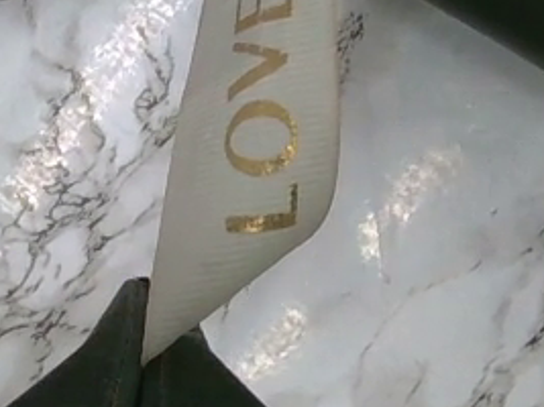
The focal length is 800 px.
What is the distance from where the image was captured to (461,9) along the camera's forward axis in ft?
0.646

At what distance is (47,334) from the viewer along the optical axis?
0.252 meters

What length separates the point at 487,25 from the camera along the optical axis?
19.9 centimetres

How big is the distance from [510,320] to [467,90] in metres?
0.072

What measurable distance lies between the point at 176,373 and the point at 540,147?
0.543ft

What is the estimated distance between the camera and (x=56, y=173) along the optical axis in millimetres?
237

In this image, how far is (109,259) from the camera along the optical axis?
245 millimetres

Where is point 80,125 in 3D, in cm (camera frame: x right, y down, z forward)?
(-5.7, -2.3, 23.3)

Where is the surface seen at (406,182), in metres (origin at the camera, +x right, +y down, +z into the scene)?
(0.039, -0.006, 0.237)

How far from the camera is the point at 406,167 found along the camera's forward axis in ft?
0.775

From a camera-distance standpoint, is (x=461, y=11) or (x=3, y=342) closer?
(x=461, y=11)

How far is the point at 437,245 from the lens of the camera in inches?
9.55

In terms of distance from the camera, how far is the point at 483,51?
0.227 meters

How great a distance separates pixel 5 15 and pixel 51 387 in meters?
0.161

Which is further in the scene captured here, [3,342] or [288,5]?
[3,342]

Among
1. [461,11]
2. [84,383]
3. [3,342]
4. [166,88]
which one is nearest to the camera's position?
[84,383]

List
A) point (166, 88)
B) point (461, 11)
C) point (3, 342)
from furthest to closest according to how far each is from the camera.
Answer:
point (3, 342)
point (166, 88)
point (461, 11)

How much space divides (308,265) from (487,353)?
0.202ft

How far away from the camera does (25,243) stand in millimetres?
244

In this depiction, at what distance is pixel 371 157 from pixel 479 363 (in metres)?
0.074

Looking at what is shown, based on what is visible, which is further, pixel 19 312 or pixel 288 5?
pixel 19 312

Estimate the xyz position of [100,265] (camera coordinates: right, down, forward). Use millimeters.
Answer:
(-54, 19, 245)

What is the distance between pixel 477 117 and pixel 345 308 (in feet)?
0.226
